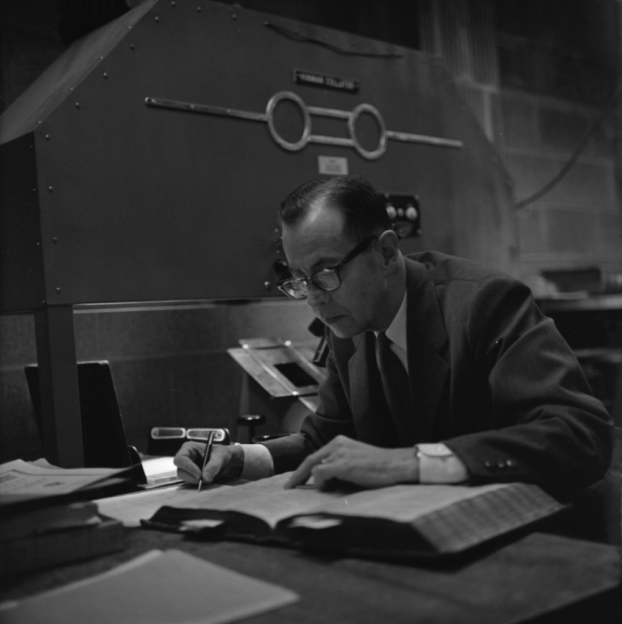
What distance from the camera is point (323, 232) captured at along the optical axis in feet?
3.78

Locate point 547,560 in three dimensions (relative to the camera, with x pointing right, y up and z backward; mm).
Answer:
(221, -232, -740)

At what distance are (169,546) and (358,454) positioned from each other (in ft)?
0.80

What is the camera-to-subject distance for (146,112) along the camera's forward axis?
169cm

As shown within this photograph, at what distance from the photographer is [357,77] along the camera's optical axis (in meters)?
2.08

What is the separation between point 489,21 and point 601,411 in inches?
103

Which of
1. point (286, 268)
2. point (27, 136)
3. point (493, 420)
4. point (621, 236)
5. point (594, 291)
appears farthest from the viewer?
point (621, 236)

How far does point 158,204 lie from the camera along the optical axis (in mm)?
1697

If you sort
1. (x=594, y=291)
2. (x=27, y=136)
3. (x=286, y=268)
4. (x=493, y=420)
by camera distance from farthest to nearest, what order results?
(x=594, y=291) → (x=286, y=268) → (x=27, y=136) → (x=493, y=420)

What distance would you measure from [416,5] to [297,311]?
1274 mm

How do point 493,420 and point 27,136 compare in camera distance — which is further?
point 27,136

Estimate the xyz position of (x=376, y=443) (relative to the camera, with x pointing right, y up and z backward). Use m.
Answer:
(0.11, -0.22, -1.32)

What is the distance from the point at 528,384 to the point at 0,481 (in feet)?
2.34

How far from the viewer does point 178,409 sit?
90.8 inches

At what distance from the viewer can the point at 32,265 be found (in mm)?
1556

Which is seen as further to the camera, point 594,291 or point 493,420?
point 594,291

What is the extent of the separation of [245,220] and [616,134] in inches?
126

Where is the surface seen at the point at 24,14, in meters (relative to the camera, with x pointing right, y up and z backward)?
(-0.75, 0.78, -2.07)

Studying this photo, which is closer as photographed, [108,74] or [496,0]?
[108,74]

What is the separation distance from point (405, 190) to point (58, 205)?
976 mm

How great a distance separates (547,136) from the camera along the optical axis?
3.90 m

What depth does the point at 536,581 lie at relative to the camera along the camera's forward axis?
2.26 feet

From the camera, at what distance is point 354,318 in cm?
124
